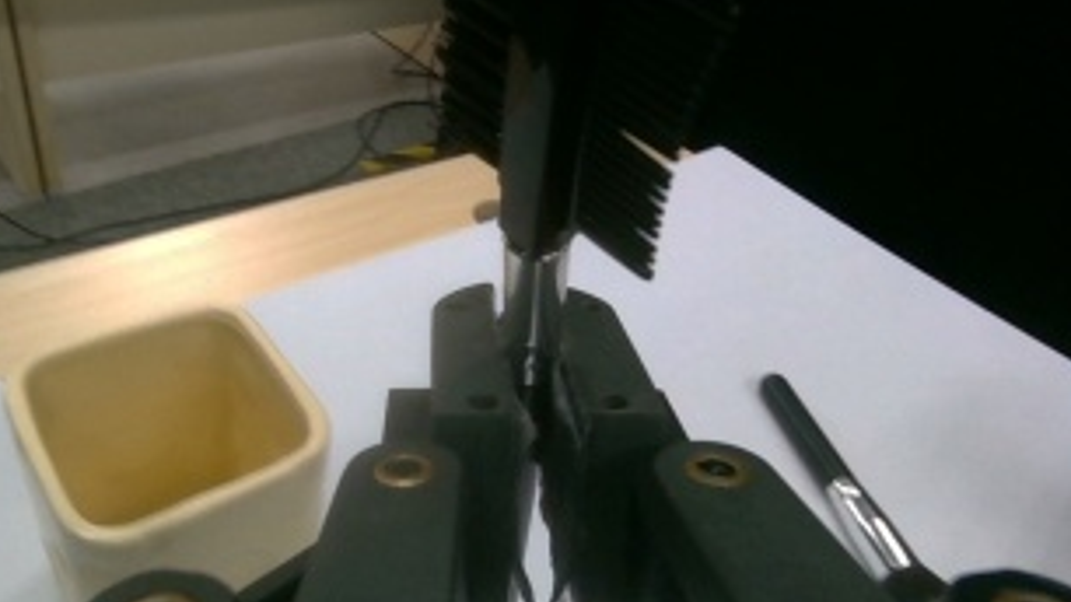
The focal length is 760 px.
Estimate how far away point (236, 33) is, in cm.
155.6
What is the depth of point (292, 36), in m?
1.654
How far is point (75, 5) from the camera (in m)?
1.322
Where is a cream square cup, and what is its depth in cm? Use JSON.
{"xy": [169, 418], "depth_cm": 28.5}
